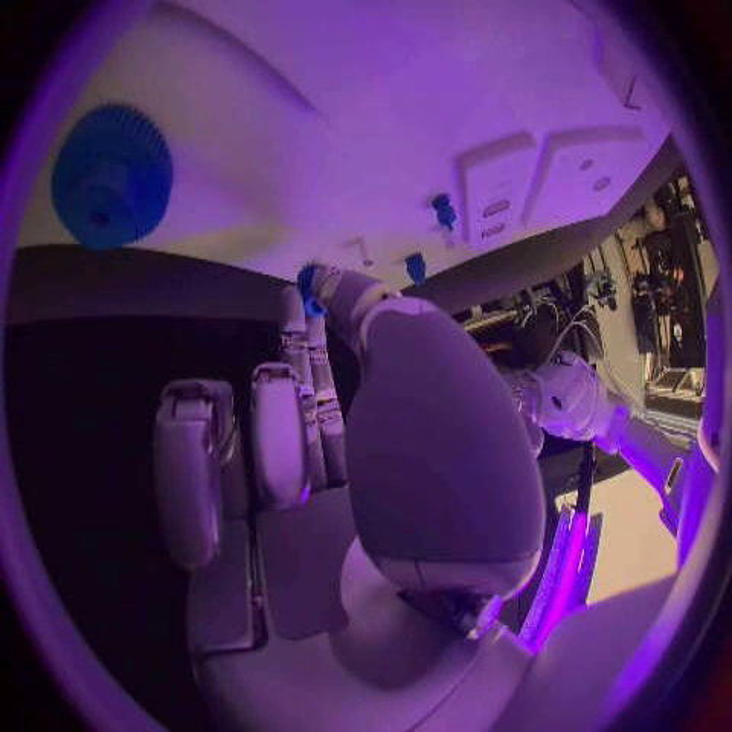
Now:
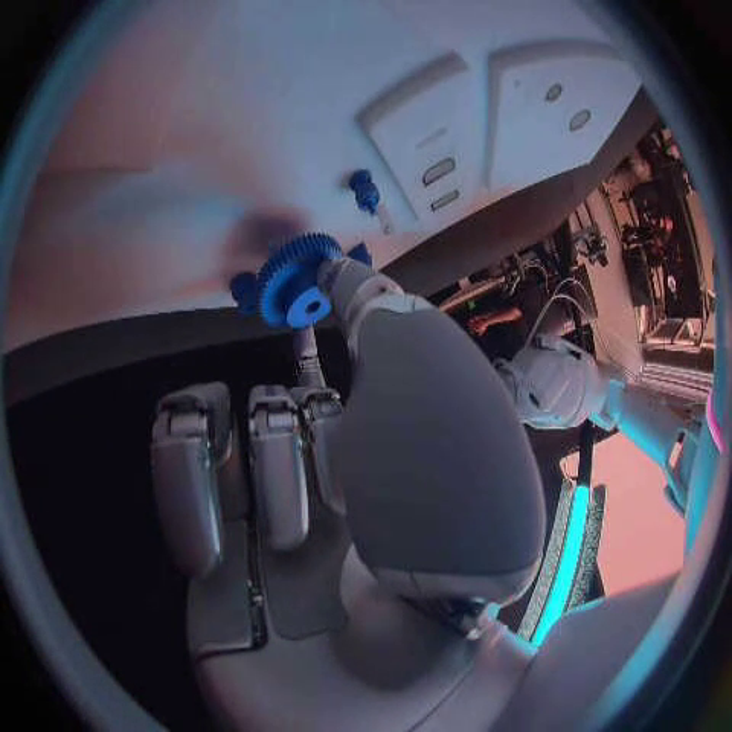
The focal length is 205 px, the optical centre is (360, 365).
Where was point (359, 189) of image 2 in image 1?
[440, 210]
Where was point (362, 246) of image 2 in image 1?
[420, 255]
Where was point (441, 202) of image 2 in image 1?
[490, 231]
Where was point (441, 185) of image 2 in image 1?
[495, 218]
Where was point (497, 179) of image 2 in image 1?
[534, 220]
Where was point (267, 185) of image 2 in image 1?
[383, 185]
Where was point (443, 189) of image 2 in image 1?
[494, 222]
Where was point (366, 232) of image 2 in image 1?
[429, 244]
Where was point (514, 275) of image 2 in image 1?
[526, 309]
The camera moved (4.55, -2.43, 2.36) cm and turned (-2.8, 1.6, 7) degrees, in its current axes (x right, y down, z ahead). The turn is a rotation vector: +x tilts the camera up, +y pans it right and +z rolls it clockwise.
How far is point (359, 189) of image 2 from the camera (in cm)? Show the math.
In image 1: (440, 210)
Lens distortion: too large to triangulate
Estimated depth ≈ 10.2 cm
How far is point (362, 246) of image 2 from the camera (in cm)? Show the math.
In image 1: (420, 255)
Lens distortion: too large to triangulate
Estimated depth ≈ 17.6 cm
